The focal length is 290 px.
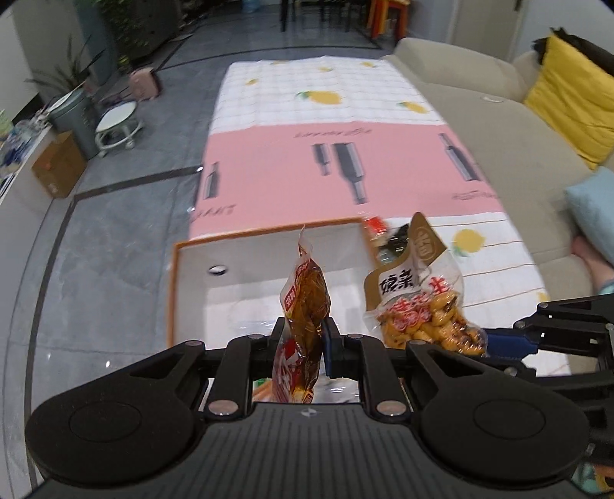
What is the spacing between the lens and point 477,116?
2.183ft

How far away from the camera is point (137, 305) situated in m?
0.789

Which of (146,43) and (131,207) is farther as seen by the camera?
(146,43)

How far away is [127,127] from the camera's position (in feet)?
3.772

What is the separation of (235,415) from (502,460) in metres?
0.059

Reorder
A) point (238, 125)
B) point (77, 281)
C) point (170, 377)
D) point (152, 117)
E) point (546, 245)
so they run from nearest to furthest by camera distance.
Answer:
point (170, 377) < point (546, 245) < point (238, 125) < point (77, 281) < point (152, 117)

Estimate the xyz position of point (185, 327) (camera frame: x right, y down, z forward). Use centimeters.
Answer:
(-13.1, 7.4, 27.7)

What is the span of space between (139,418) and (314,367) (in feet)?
0.314

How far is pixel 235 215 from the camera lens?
1.487 feet

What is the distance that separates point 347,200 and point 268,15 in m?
4.209

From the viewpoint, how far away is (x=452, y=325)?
0.472ft

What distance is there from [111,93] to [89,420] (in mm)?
2700

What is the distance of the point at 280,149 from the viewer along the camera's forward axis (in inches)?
21.44

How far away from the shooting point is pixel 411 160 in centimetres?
53.5

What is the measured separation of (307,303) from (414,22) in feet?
9.768

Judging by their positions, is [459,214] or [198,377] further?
[459,214]

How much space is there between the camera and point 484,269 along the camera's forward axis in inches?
15.88

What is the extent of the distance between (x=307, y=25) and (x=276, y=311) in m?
3.553

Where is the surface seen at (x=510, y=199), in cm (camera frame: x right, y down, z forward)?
(43.4, -12.7, 49.9)

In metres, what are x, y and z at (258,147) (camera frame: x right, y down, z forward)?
(-0.104, -0.226, 0.550)

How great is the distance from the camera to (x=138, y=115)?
4.652 ft

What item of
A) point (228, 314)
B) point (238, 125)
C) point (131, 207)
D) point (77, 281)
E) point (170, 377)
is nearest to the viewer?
point (170, 377)
